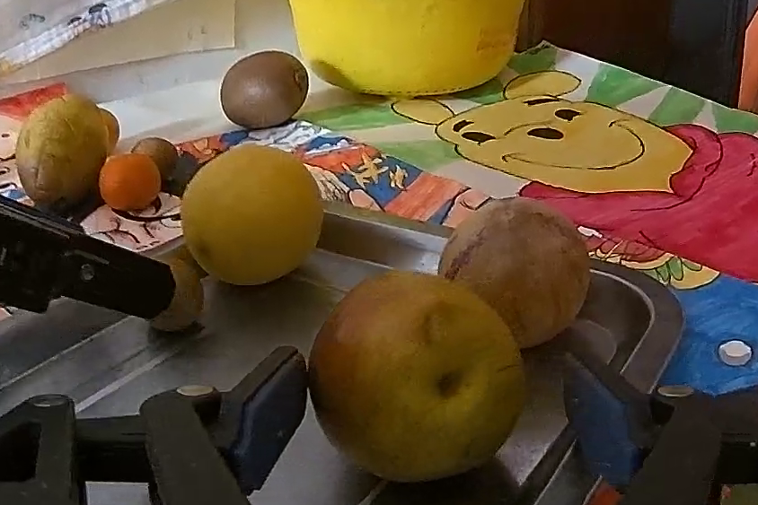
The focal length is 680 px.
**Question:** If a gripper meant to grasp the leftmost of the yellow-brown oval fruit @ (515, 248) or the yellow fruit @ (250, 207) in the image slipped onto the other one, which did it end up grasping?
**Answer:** The yellow-brown oval fruit

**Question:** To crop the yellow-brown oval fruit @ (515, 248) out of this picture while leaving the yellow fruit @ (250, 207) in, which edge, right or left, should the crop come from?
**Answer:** Right

